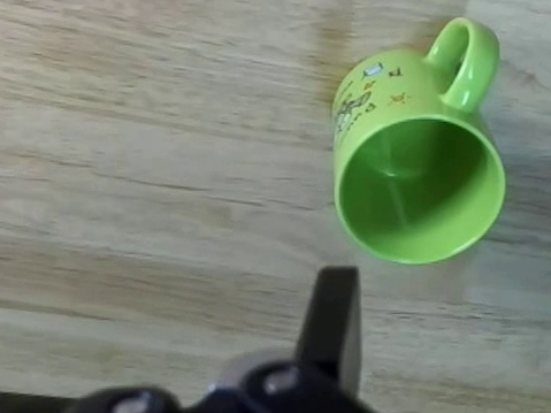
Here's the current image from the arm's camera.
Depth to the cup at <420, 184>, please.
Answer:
Around 0.496 m.
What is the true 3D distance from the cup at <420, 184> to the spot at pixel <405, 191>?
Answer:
~0.010 m
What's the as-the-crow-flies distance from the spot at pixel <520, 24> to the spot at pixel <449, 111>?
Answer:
About 0.105 m.
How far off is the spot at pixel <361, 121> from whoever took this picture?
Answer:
Close to 0.414 m.
